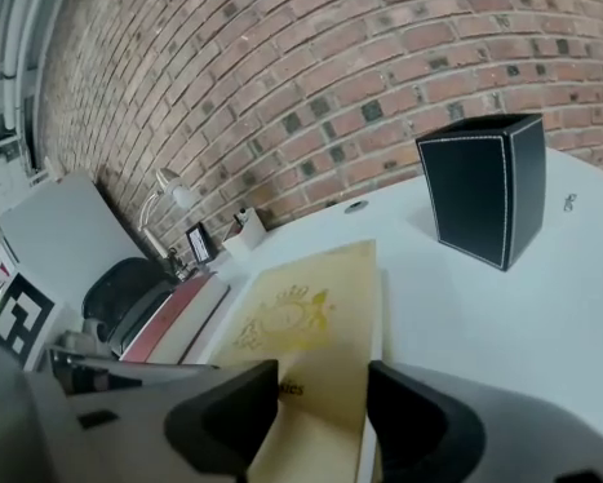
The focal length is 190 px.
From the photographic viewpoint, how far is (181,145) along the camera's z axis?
21.84 inches

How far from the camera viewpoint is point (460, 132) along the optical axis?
10.7 cm

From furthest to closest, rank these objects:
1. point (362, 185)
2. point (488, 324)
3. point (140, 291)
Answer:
point (140, 291) → point (362, 185) → point (488, 324)

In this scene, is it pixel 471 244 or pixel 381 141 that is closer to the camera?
pixel 471 244

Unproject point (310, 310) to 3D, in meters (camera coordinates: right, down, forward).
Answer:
(0.006, 0.045, 0.122)

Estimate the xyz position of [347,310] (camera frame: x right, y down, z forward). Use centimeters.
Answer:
(2.8, 4.1, 11.0)

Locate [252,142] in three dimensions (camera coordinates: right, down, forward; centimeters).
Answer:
(-13.1, -26.2, 49.5)

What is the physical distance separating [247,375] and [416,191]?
389 millimetres

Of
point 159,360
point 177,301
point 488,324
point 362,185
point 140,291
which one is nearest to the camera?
point 488,324

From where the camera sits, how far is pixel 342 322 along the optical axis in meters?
0.106

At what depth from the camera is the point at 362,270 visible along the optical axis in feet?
0.418

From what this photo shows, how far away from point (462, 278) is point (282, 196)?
1.605 ft

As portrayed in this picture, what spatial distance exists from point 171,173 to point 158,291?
2.133 feet

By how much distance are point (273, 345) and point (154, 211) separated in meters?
0.925

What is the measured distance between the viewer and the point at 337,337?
101 mm

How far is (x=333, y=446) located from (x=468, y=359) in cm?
10.7

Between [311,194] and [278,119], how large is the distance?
207mm

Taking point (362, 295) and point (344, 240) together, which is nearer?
point (362, 295)

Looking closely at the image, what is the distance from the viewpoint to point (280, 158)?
49.8cm

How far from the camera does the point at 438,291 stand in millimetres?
150

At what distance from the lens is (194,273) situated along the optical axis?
1.903ft

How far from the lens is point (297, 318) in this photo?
0.401 feet

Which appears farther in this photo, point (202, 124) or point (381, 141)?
point (202, 124)
